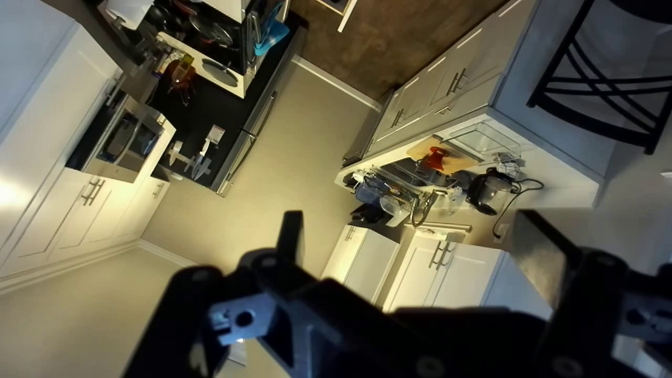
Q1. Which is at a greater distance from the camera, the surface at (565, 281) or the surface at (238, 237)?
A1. the surface at (238, 237)

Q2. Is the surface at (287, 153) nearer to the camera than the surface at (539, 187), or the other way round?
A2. the surface at (539, 187)

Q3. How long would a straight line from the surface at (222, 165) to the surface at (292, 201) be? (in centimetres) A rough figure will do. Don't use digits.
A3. seventy-nine centimetres

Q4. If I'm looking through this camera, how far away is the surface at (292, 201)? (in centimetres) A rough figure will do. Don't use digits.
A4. three hundred ninety-one centimetres

